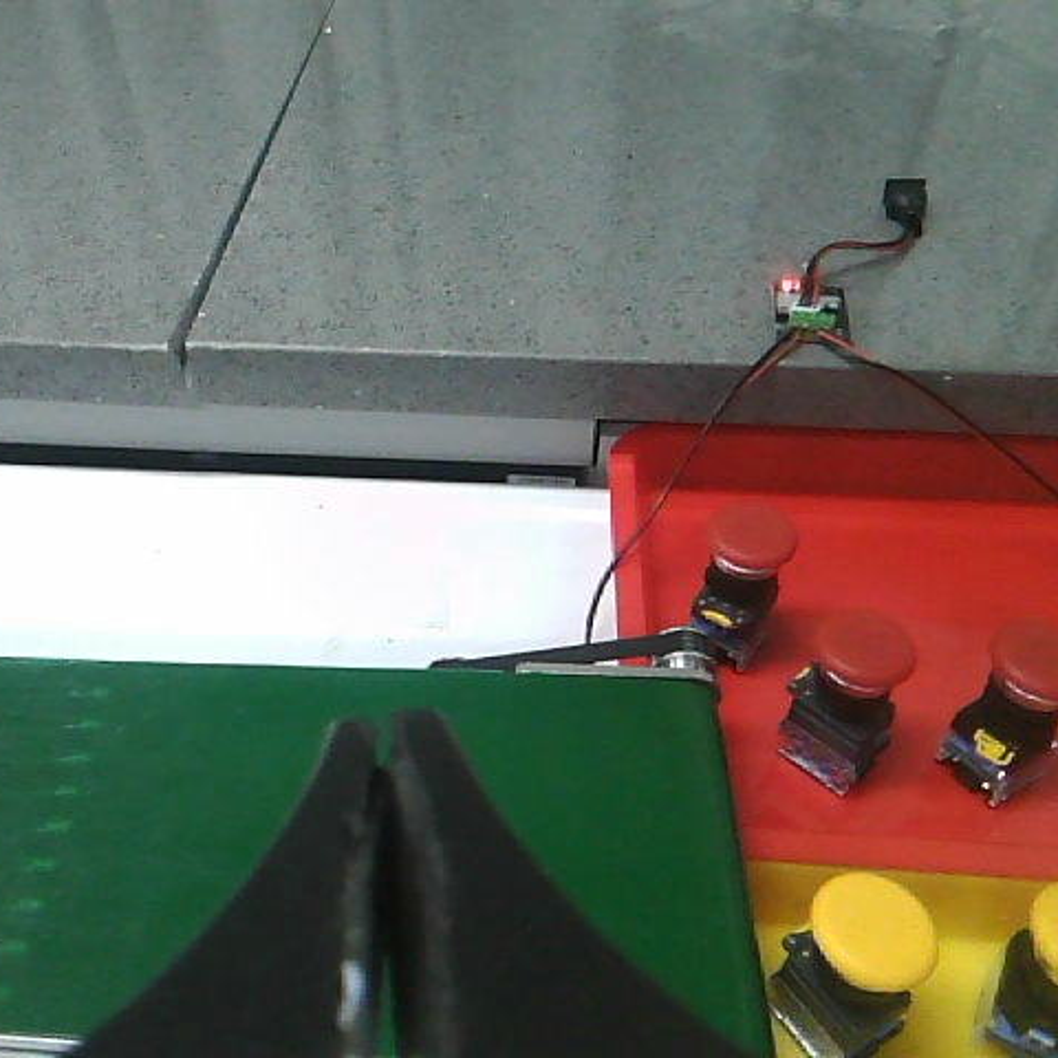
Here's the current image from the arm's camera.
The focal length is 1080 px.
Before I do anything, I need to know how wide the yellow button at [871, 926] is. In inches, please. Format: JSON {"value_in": 1.4}
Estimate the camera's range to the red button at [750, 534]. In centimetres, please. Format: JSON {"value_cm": 47.1}
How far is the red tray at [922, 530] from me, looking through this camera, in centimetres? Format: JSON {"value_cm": 57.2}
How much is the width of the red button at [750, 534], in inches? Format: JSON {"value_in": 1.4}
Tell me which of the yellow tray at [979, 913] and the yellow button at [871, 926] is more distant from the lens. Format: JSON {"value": "yellow tray"}
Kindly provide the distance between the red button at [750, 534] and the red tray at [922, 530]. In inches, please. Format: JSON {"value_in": 6.3}
